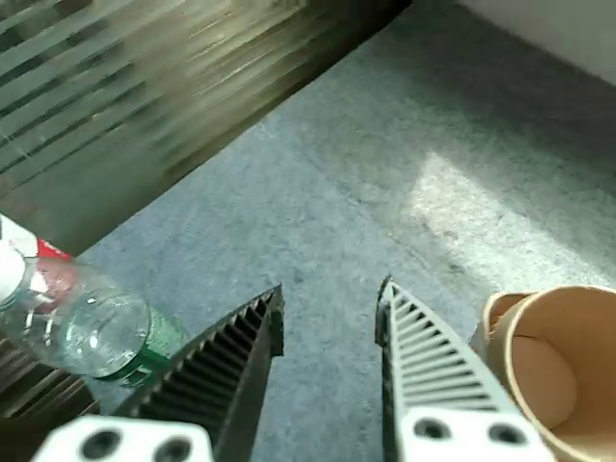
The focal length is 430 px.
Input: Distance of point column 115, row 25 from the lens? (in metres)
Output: 0.376 metres
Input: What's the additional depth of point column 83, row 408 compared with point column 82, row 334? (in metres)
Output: 0.137 metres
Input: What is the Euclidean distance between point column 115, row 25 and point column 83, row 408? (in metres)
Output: 0.332 metres
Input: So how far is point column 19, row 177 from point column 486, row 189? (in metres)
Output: 0.438 metres
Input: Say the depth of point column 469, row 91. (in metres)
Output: 0.476 metres
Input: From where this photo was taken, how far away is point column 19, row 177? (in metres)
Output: 0.403 metres
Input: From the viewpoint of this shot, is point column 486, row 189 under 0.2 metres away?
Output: No
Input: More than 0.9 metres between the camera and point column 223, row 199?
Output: No
